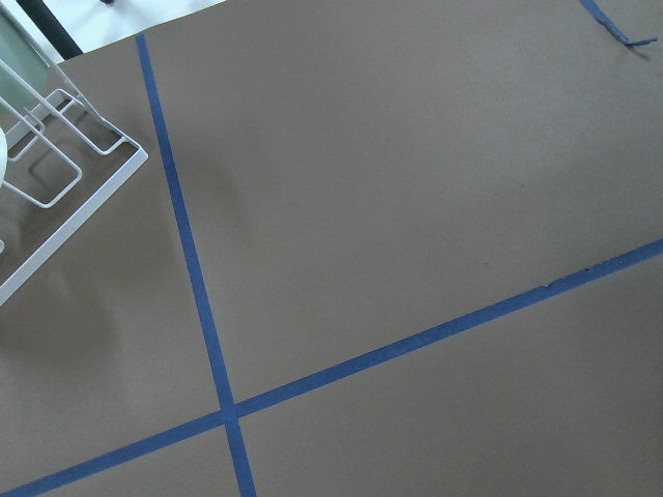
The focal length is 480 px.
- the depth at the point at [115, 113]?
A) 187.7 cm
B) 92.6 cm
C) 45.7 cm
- C
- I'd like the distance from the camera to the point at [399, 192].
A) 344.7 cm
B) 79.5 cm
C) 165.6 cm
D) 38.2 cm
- D
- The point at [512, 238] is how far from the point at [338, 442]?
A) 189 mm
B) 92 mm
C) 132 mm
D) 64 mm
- A
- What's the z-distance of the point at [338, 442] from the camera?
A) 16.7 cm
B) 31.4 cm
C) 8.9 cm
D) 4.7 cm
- B
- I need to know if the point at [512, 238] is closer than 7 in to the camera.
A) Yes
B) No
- B
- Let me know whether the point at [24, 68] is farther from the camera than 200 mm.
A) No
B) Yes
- B
